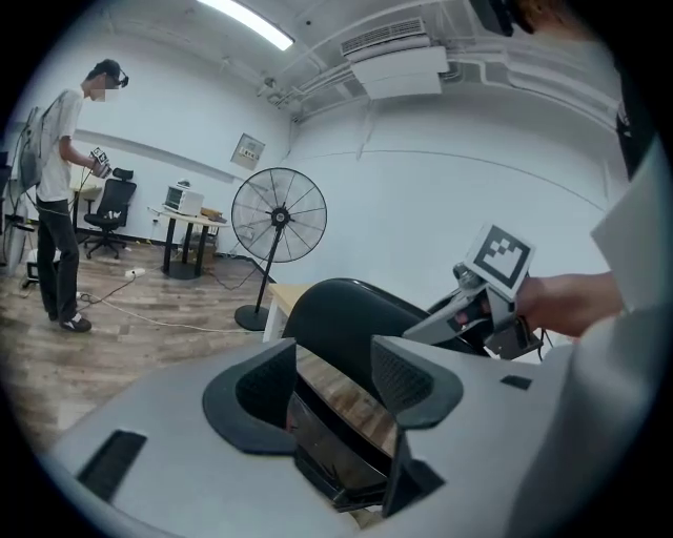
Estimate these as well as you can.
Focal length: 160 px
Query: I need the actual distance from pixel x=351, y=170 to pixel x=302, y=198, not the on-screen one. No need to be exact. Spell it out.
Result: three feet
Query: What's the straight distance from pixel x=276, y=324 over to pixel x=385, y=270? No need to be exact. Spell it out.
Result: four feet
Query: So how far away from us is pixel x=302, y=198 in this picture? No need to be exact. Spell it out.
Result: four feet
Query: distance from camera to pixel x=216, y=186? No need to be exact. Spell it out.
Result: seven feet
